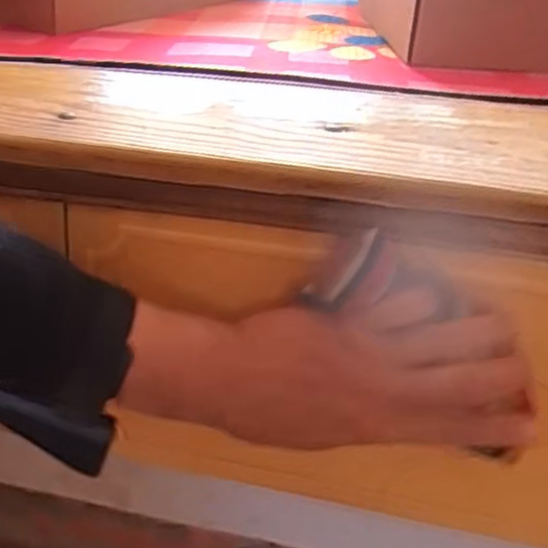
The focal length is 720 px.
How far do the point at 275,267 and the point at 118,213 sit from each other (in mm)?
100

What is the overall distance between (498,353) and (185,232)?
0.180 metres

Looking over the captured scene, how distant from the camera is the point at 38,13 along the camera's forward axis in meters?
0.715

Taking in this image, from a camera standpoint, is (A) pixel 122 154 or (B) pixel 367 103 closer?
(A) pixel 122 154

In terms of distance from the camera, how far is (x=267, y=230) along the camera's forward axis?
1.405 ft

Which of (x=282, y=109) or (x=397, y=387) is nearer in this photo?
(x=397, y=387)

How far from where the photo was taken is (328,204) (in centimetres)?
40.9

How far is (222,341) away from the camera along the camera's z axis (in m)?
0.398

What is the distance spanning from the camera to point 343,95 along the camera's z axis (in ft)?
1.658

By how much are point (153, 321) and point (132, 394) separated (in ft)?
0.129

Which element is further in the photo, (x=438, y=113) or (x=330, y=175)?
(x=438, y=113)

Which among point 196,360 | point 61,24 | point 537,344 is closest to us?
point 196,360

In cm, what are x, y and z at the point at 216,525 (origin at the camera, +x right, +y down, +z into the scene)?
(-7.6, 29.3, 92.9)

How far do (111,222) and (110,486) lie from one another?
0.575 m

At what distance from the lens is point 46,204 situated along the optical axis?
0.435 meters

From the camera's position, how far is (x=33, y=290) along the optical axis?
1.193 ft

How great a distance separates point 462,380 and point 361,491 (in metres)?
0.147

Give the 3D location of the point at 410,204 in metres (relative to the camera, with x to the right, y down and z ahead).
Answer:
(0.072, -0.040, 0.406)

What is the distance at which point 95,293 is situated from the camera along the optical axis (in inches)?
14.62

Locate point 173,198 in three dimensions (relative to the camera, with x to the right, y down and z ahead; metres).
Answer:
(-0.060, -0.045, 0.420)

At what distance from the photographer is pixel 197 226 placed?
0.433m

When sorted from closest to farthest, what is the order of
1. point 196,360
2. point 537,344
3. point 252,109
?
point 196,360 < point 537,344 < point 252,109

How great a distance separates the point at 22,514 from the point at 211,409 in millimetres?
674
